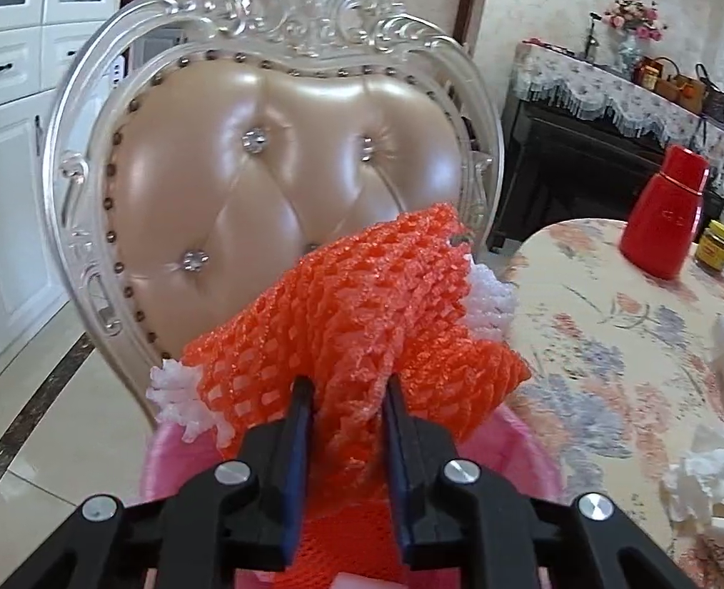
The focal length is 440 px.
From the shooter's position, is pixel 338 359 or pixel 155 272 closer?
pixel 338 359

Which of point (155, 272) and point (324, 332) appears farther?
point (155, 272)

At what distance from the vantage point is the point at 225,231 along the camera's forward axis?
16.01 inches

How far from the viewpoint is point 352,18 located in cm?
42.6

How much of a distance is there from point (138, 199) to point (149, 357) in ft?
0.56

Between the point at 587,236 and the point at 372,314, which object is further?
the point at 587,236

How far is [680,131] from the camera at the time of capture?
2.09 metres

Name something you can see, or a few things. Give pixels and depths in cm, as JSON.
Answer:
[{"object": "jar", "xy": [716, 246], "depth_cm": 75.1}, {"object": "floral tablecloth", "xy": [622, 341], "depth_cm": 46.8}, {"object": "tufted chair", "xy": [272, 198], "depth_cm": 41.4}, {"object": "pink bag", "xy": [536, 469], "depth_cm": 24.4}, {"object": "red flask", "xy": [665, 219], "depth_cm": 63.3}]

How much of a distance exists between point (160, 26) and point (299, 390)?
384mm

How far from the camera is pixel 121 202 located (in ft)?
1.16

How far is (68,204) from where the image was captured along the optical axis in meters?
0.32

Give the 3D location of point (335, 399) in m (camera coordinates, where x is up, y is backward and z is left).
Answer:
(-0.025, -0.104, 0.006)

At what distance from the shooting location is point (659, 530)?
24.8 centimetres

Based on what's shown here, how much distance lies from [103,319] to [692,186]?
896 millimetres

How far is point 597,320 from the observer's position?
49.7cm

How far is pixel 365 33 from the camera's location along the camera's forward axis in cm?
44.0

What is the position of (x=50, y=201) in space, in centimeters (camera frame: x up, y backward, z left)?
(7.9, -30.5, 26.8)

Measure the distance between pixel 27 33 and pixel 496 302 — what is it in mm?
1365
